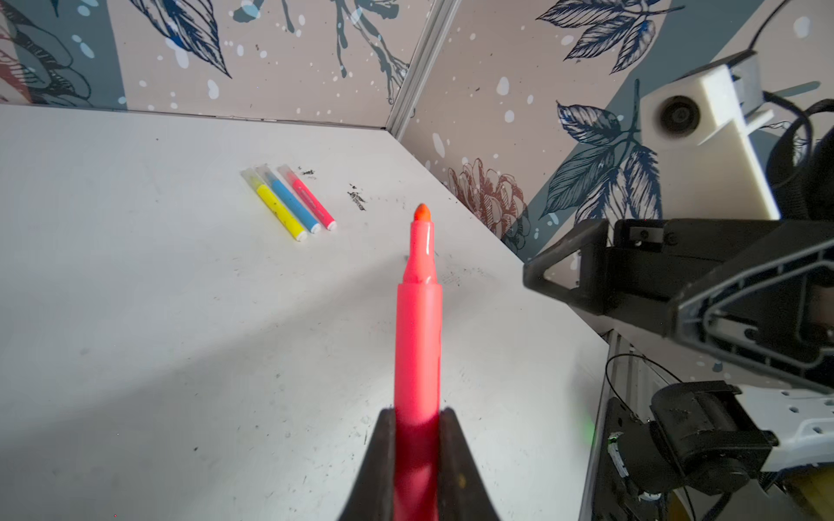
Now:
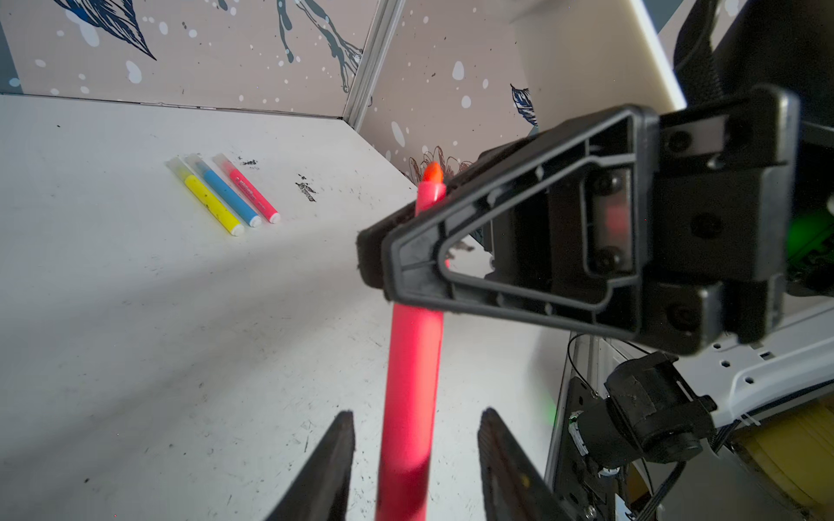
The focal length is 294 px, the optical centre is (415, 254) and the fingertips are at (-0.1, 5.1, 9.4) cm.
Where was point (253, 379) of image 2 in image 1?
[320, 374]
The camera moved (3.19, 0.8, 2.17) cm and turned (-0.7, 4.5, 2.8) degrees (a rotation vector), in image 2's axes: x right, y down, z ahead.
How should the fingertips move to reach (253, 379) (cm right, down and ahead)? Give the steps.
Same point in image 1: (320, 374)
Lens distortion: small
Without the rotation = (320, 374) rotated by (0.7, -4.5, -2.8) degrees = (300, 378)
Parallax in x = 300 - 253 = 47 px
Pixels from centre = 300 - 415 = -115 px
Depth = (focal length * move right - pixels from centre * move ahead) / parallax = (294 * 3.19 - (-115) * 2.17) / 47 = (937.86 - (-249.55)) / 47 = 1187.41 / 47 = 25.3 cm
Right of the camera: about -14.0 cm
Down from the camera: about 10.1 cm
From the fingertips = (right, down, depth) - fingertips = (-14.0, 10.1, 25.3) - (-0.1, 5.1, 9.4) = (-13.9, 5.0, 15.9) cm
Would the fingertips close on that exact spot? no
